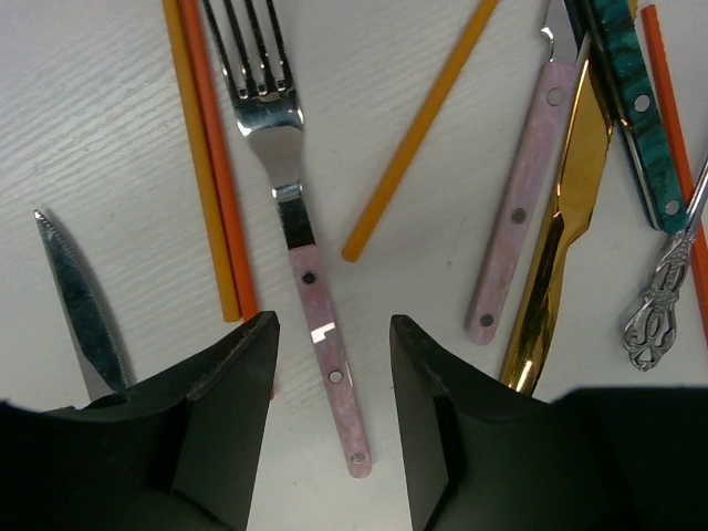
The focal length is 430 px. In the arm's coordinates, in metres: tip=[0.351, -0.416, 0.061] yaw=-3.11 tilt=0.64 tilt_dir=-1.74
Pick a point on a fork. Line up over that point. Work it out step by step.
Fork: pixel (267, 105)
Going straight down, the gripper lands at: (327, 299)
Error right in the picture: about -0.021 m
Error up in the picture: about 0.073 m
Picture right, in the arm's axes = (cos(yaw), sin(yaw)) = (cos(-3.11), sin(-3.11)) = (-1.000, -0.032)
Picture up, in the arm's axes = (-sin(yaw), cos(yaw)) = (0.032, -1.000)
Move = error right * picture right + error up * picture up = -0.021 * (-1.000, -0.032) + 0.073 * (0.032, -1.000) = (0.023, -0.072) m
Goal = tip + move = (0.351, -0.416) + (0.023, -0.072) = (0.374, -0.488) m
Length of the move = sqrt(0.023^2 + (-0.072)^2) = 0.076 m
Lined up already (within 0.02 m)? 0.076 >= 0.02, so no
